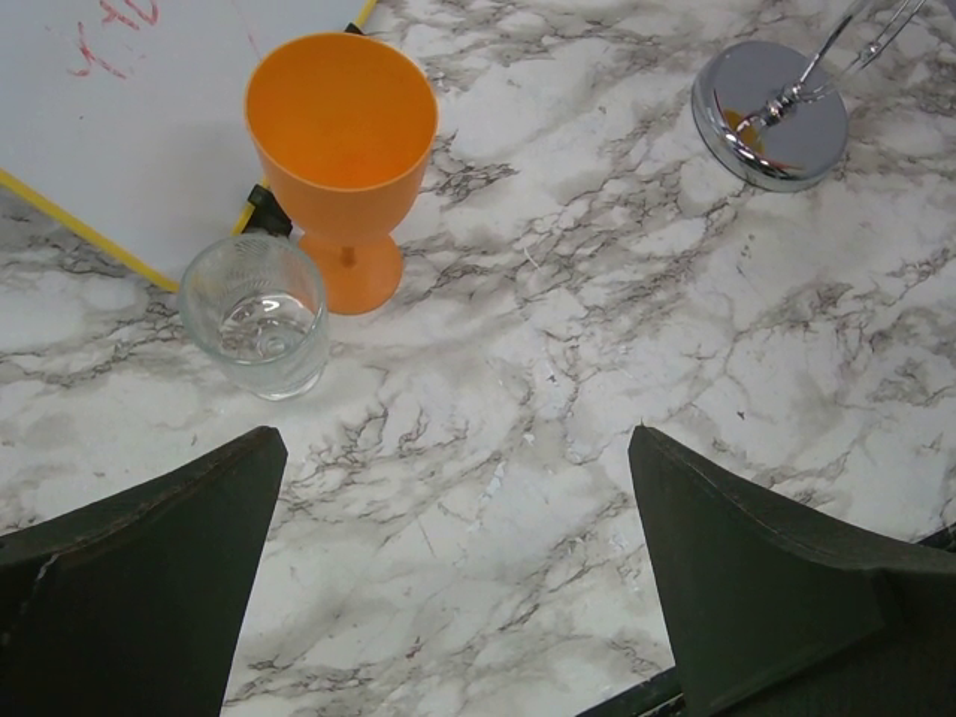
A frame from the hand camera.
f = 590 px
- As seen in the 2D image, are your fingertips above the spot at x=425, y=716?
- yes
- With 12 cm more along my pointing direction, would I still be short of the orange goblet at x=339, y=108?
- yes
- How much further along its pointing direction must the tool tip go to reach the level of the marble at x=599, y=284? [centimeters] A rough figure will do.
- about 26 cm
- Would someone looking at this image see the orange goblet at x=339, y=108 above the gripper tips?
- yes
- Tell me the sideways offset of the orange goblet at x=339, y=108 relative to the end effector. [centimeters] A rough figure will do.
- 7 cm to the left
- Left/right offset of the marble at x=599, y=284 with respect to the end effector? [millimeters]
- 97 mm to the right
